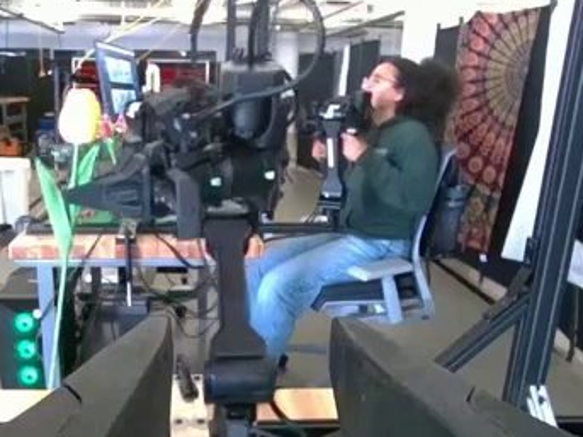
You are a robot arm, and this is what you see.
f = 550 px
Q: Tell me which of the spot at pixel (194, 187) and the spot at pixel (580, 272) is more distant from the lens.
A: the spot at pixel (580, 272)
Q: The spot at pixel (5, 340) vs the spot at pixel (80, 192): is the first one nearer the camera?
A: no
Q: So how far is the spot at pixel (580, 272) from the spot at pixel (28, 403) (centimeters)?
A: ~275cm
